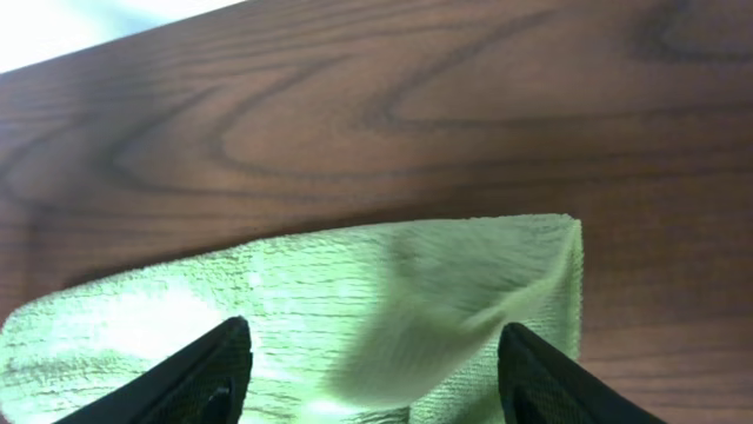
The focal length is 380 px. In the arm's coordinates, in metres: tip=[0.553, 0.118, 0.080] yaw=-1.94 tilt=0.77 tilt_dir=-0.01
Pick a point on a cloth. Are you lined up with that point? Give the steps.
Cloth: pixel (378, 305)
Spot straight below the gripper: (422, 340)
Gap right in the picture ≈ -0.018 m
Gap up in the picture ≈ 0.013 m
Picture right, in the arm's axes = (cos(yaw), sin(yaw)) = (cos(-1.94), sin(-1.94)) = (-0.361, -0.933)
Picture up, in the arm's axes = (-sin(yaw), cos(yaw)) = (0.933, -0.361)
Move = gap right × picture right + gap up × picture up = -0.018 × (-0.361, -0.933) + 0.013 × (0.933, -0.361) = (0.019, 0.012) m
New position = tip + move = (0.553, 0.118) + (0.019, 0.012) = (0.572, 0.130) m
Length of the move = √(0.019² + 0.012²) = 0.022 m
Lined up (within 0.02 m)? 0.022 ≥ 0.02, so no
